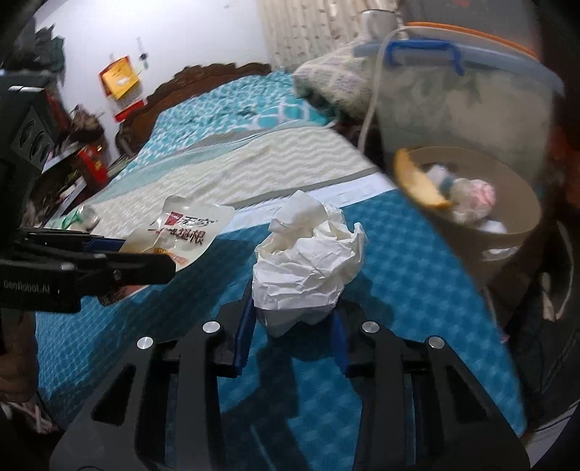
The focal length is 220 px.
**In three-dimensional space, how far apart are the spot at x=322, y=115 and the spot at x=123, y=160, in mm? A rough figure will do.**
1935 mm

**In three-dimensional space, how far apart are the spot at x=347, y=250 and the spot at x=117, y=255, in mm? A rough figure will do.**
116 mm

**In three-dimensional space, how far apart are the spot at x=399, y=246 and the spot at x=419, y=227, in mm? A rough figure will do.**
26 mm

